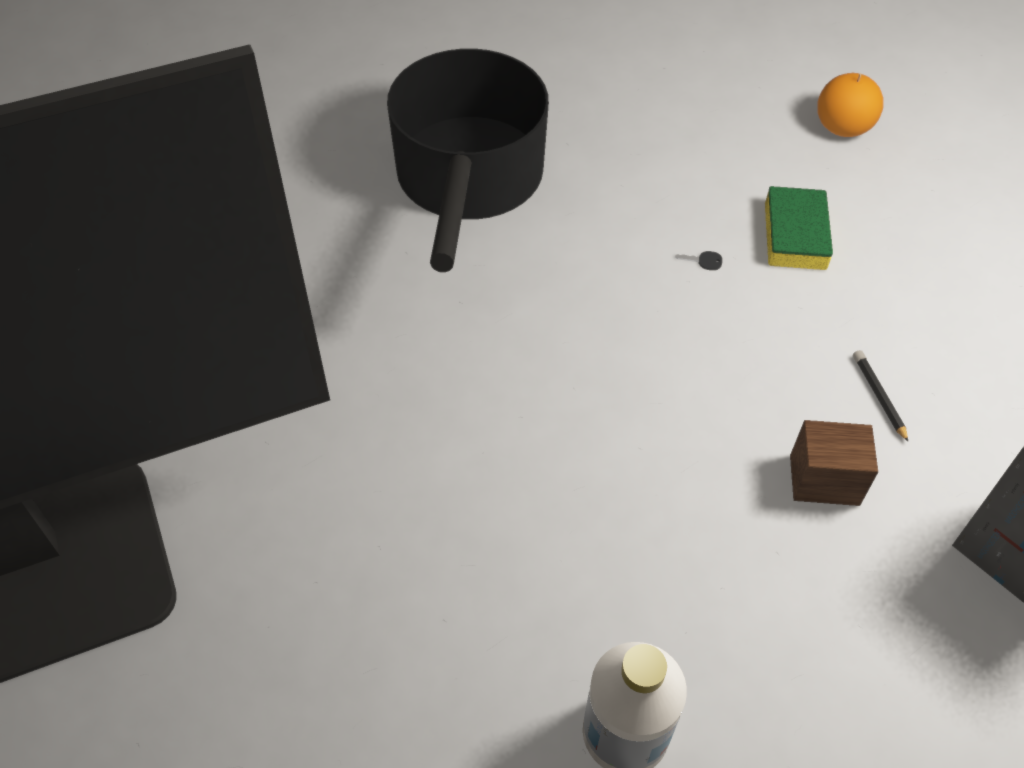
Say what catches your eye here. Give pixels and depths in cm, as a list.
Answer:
- sponge [798, 228]: 113.0 cm
- pencil [880, 393]: 102.8 cm

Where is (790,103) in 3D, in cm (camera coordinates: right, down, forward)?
(33.0, -33.2, 128.7)

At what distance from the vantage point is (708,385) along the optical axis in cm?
104.4

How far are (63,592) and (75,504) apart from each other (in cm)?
8.4

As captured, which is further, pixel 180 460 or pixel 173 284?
pixel 180 460

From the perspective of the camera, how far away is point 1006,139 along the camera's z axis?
1.253m

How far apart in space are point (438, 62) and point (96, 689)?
0.725 metres

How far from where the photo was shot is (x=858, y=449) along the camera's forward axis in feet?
3.057

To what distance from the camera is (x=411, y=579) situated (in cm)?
92.2

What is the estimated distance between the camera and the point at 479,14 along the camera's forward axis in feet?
4.536

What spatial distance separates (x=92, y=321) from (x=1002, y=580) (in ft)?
2.459

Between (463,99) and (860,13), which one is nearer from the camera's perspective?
(463,99)

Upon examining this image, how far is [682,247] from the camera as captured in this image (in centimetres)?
114.9

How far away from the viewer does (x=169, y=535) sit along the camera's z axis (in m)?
0.944

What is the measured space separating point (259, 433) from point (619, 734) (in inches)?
17.45

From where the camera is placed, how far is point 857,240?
45.57 inches

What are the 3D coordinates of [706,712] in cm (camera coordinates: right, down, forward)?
(15.3, 25.9, 85.7)
